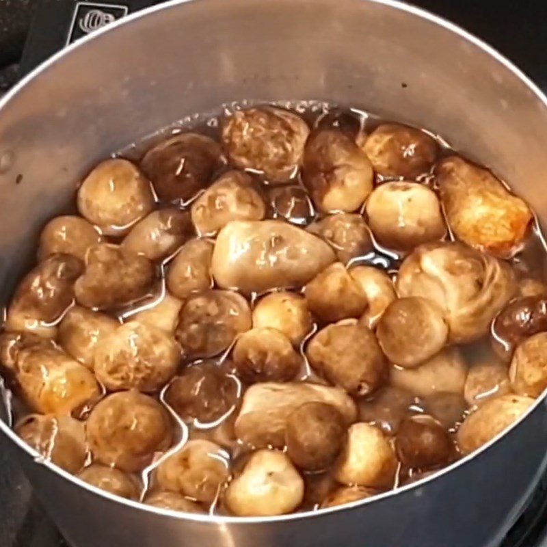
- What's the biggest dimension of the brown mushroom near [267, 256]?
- 42mm
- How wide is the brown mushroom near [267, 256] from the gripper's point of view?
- 24mm
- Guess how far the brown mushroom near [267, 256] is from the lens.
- 606mm
